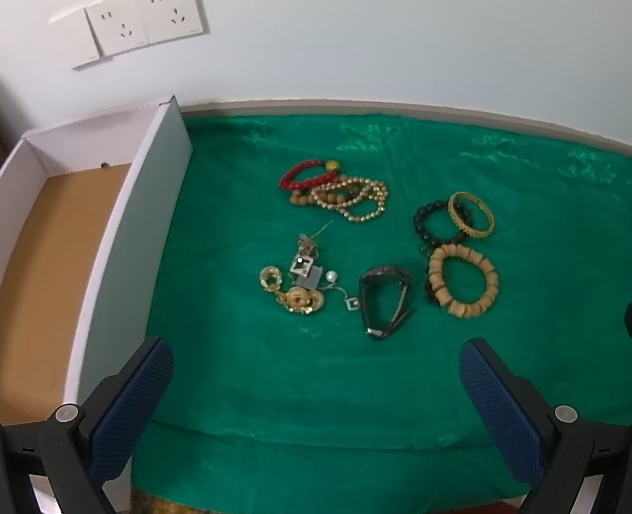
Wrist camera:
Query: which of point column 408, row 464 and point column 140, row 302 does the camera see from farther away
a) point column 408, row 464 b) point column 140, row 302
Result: b
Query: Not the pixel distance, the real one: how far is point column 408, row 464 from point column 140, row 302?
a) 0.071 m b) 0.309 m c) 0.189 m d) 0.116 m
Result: b
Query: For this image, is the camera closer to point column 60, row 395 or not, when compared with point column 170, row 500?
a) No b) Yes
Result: a
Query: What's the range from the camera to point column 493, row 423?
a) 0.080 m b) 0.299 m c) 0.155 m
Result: a
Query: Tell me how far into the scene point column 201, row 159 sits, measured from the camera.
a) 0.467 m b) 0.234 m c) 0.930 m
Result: a
